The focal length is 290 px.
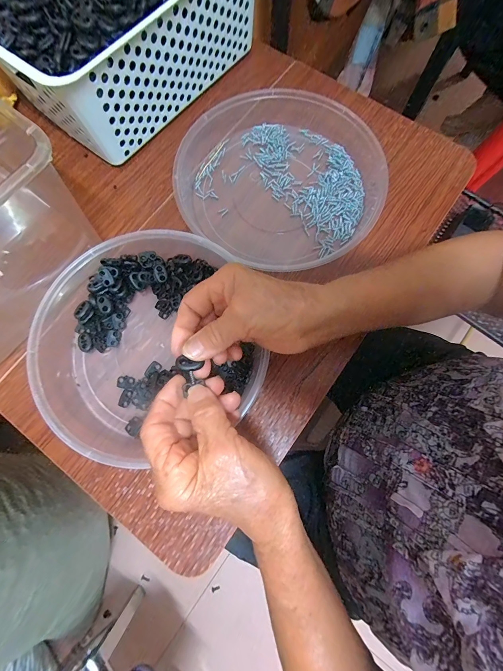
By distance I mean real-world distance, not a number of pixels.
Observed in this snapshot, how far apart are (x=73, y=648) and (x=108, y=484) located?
73.2 centimetres

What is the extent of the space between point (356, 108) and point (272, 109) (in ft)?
0.375

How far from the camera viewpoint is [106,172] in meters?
0.371

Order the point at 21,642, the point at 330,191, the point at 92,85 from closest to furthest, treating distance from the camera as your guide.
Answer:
the point at 92,85 → the point at 330,191 → the point at 21,642

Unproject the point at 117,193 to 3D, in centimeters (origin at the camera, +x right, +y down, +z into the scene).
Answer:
(-16.7, -17.7, 36.3)

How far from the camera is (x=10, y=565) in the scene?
0.402 m

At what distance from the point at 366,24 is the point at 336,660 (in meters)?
0.859

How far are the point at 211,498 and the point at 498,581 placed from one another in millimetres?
164

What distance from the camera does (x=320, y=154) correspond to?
1.210 ft

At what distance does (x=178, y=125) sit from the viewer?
39.5 cm

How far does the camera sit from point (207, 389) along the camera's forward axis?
0.220m

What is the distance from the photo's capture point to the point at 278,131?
0.375m

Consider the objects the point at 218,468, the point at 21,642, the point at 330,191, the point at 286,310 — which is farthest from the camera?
the point at 21,642

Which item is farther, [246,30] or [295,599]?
[246,30]

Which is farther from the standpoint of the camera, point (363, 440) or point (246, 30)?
point (246, 30)

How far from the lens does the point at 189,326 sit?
0.234 metres

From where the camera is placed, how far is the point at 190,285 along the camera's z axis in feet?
1.046

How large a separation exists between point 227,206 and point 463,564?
14.85 inches

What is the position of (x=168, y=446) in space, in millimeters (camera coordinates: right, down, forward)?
(-53, 70, 185)

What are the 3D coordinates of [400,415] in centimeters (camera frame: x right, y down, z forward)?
(15.5, 8.4, 30.4)

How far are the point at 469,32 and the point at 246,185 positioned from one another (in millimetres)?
586

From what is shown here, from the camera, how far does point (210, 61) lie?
372mm

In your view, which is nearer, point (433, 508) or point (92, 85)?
point (433, 508)
